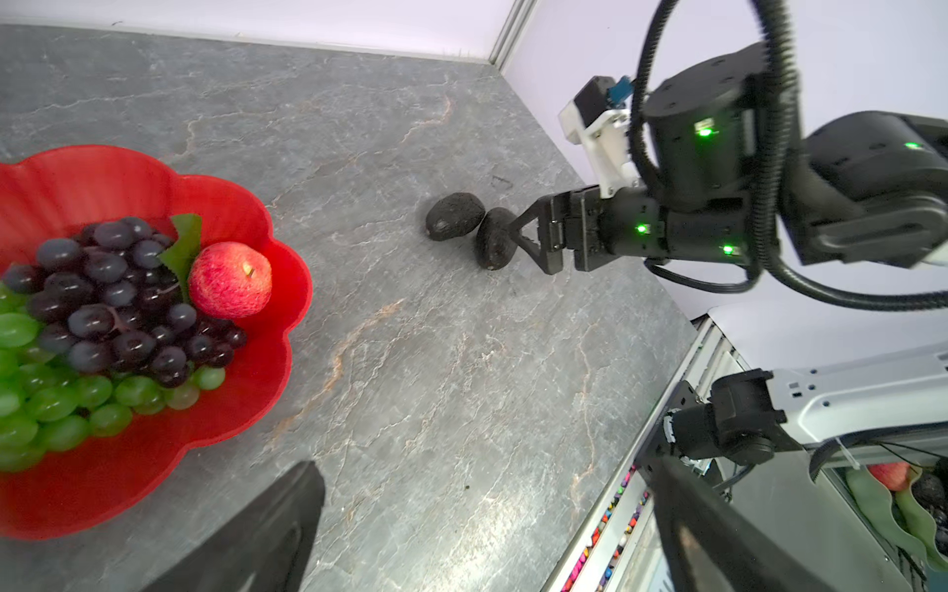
**Does the fruit bowl located at 110,469 lie left or right of the jaws?**
left

**Does the small red apple located at 228,280 lie left or right of the jaws?**
left

**How far ahead along the tool axis is the small red apple located at 228,280 from the TCP?**
approx. 170 millimeters

**would 100 millimeters of forward travel leave the gripper short of the fruit bowl located at 110,469**
no

